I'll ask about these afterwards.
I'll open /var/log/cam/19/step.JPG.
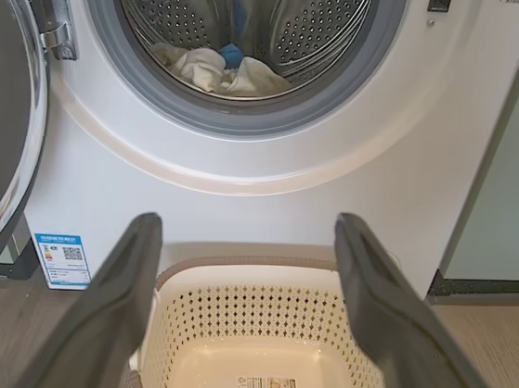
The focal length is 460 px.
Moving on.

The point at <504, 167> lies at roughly 55.9 cm from the camera.
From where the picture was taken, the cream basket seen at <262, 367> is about 63.3 cm away.
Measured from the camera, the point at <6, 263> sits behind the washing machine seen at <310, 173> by 9.3 cm.
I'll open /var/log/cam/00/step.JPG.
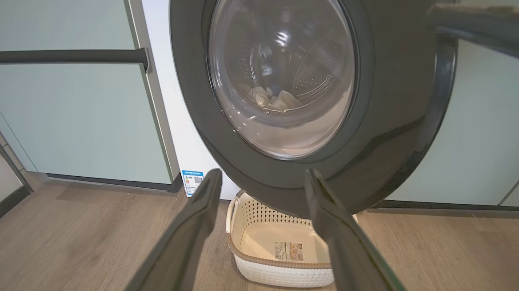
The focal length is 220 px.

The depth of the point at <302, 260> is 56.3 cm.
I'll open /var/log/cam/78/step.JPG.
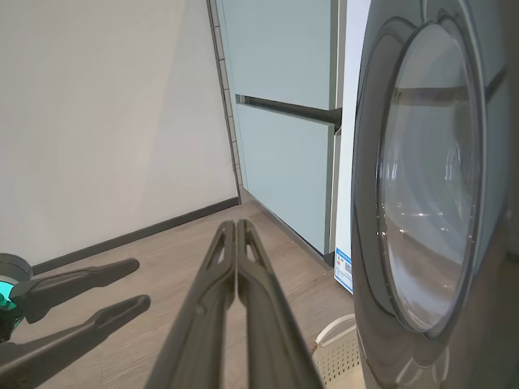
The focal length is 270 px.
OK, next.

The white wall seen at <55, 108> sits 74.8 cm from the camera.
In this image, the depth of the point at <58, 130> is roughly 77.4 cm.
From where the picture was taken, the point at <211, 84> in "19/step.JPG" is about 59.7 cm away.
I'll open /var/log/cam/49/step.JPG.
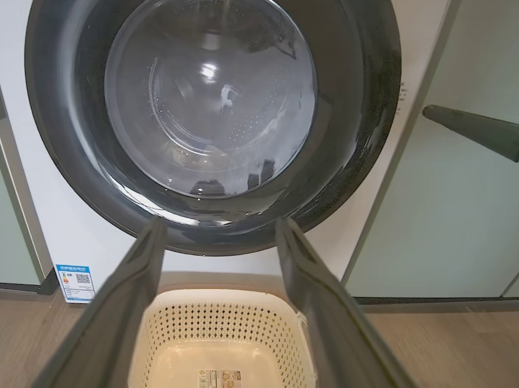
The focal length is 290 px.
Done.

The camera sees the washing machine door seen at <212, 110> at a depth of 41.7 cm.
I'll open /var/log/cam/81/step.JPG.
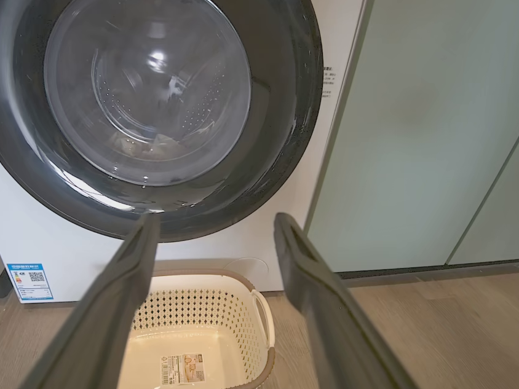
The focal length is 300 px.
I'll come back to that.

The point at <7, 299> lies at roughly 60.0 cm from the camera.
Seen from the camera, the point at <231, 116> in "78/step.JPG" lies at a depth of 99.8 cm.
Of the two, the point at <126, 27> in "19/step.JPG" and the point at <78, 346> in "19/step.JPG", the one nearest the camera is the point at <78, 346> in "19/step.JPG".
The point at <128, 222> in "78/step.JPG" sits 100.5 cm from the camera.
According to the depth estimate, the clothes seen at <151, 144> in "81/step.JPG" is 46.8 cm from the camera.
